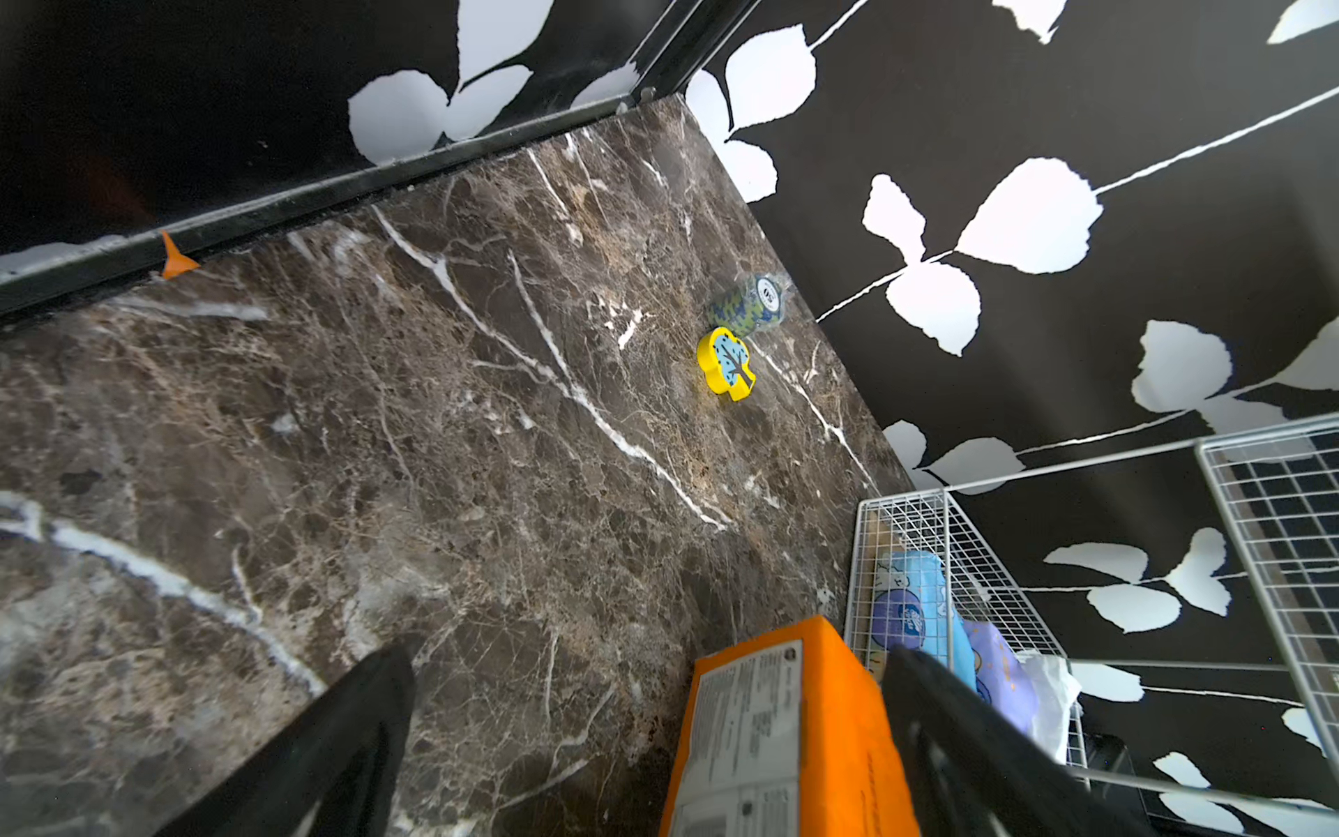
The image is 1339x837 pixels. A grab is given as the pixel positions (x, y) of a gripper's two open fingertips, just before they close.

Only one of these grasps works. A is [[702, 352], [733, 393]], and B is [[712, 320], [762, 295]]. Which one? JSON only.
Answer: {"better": "B", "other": "too_narrow"}

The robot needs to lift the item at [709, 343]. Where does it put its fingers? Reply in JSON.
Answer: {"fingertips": [[706, 303], [764, 346]]}

